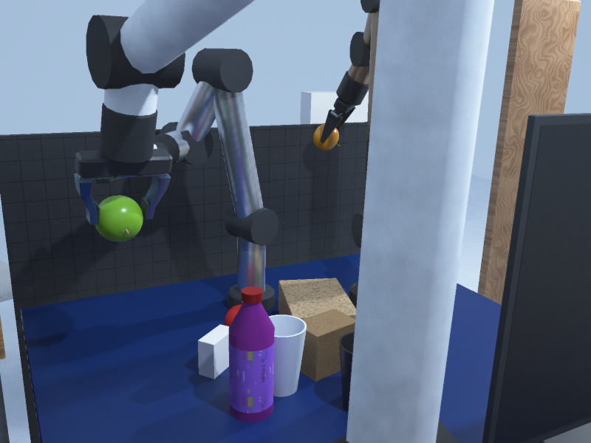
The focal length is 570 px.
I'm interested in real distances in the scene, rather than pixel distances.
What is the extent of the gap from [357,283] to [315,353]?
13.91 inches

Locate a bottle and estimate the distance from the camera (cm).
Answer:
[251,359], 78.8 cm

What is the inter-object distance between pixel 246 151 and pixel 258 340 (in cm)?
40.3

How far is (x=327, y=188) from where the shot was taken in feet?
5.05

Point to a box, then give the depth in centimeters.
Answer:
[213,352], 90.7 centimeters

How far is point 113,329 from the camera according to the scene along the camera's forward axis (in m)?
1.07

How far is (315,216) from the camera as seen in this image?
60.88 inches

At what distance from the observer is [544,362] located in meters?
0.61

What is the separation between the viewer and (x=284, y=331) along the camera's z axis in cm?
91.2

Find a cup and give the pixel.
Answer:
[287,353]

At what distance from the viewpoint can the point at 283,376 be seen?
0.86 metres

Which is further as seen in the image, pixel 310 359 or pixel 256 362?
pixel 310 359

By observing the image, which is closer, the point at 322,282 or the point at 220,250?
the point at 322,282

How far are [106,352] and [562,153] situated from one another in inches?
31.41

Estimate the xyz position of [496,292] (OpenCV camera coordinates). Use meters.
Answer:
(0.768, 0.270, 2.172)

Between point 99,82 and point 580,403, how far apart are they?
692 mm

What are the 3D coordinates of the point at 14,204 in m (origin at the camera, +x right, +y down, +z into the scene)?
(-0.586, -0.036, 1.182)

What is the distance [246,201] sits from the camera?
1093mm

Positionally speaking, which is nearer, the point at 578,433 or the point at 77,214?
the point at 578,433

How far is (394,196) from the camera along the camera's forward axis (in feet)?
1.15
